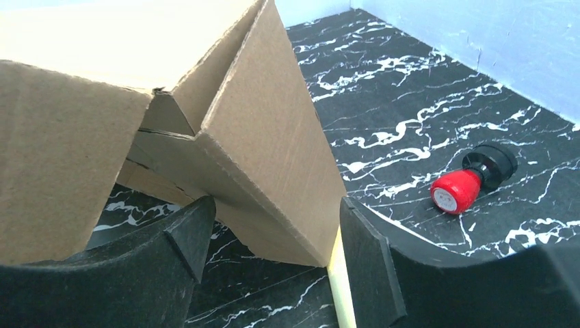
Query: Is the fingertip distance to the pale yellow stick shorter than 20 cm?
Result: Yes.
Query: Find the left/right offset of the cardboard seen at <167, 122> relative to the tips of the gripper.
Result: 3.0 cm to the left.
